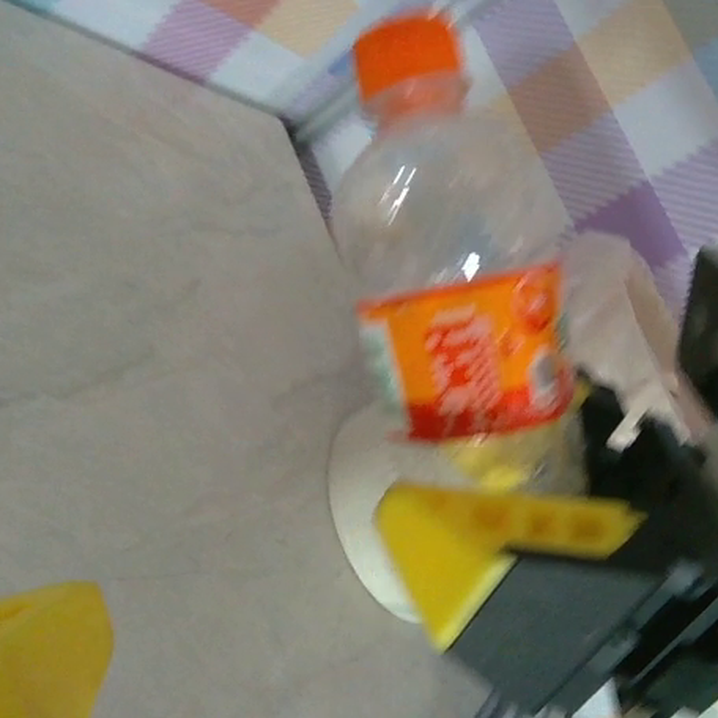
finger alignment to the label at (462, 353) (millimetres) ... right 12, up 8
remaining gripper advance to the label at (462, 353) (millimetres) ... 79
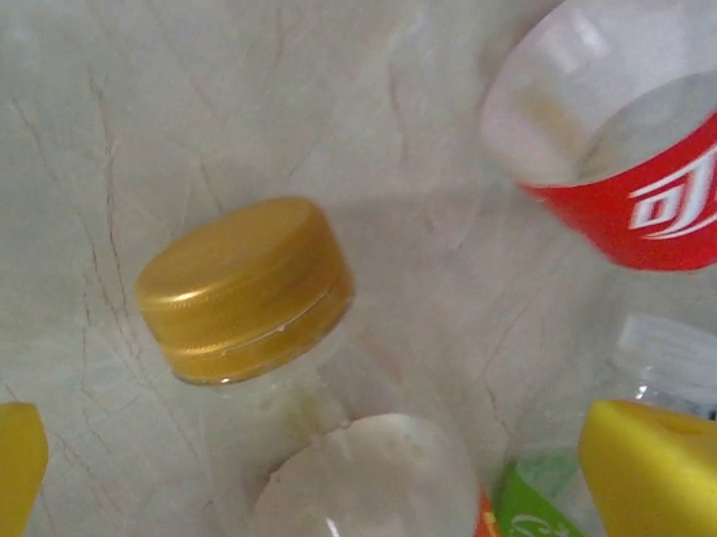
finger alignment to the gold-capped bottle at (244, 288) (millimetres) ... left 11, up 25
remaining gripper advance to the gold-capped bottle at (244, 288) (millimetres) ... 6
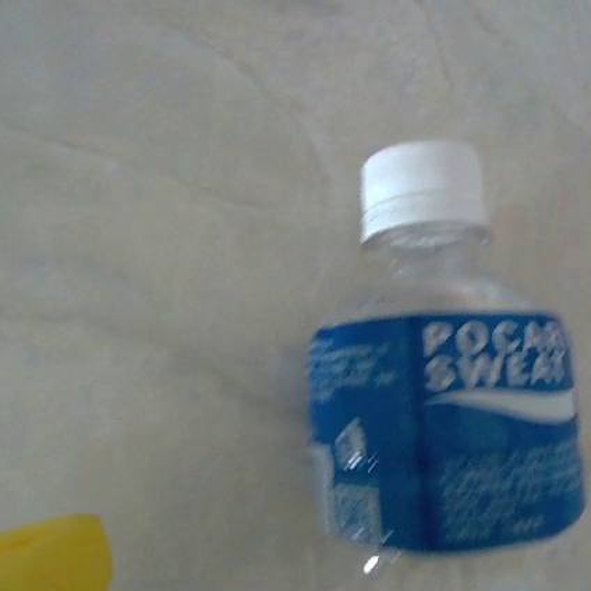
finger alignment to the blue-labelled bottle at (442, 434) (millimetres) ... right 13, up 11
remaining gripper advance to the blue-labelled bottle at (442, 434) (millimetres) ... 16
